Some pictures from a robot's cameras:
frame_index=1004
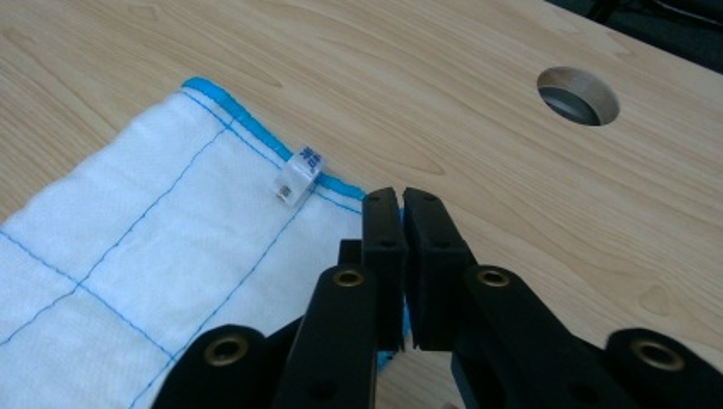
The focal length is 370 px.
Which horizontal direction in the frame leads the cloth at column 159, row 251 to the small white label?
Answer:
right
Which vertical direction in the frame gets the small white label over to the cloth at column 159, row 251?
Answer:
down
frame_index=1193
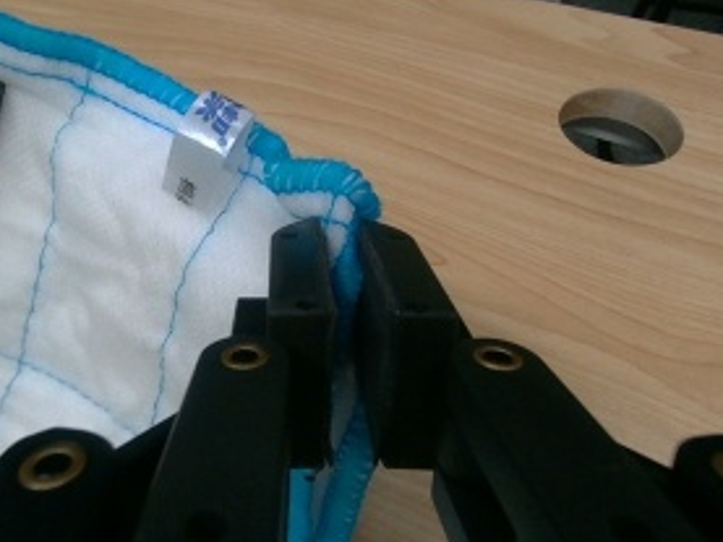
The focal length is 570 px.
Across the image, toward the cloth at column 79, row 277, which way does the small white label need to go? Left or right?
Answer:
left
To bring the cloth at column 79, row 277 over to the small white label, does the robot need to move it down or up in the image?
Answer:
up
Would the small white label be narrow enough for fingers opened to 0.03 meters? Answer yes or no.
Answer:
yes
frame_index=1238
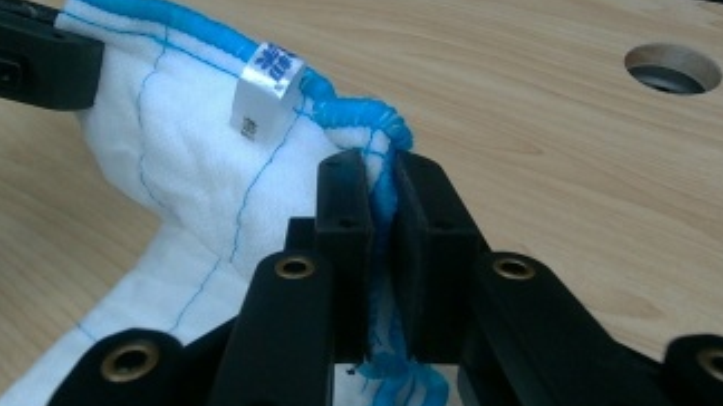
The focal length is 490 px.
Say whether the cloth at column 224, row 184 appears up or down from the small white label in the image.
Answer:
down
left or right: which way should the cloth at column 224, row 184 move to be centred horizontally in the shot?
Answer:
right
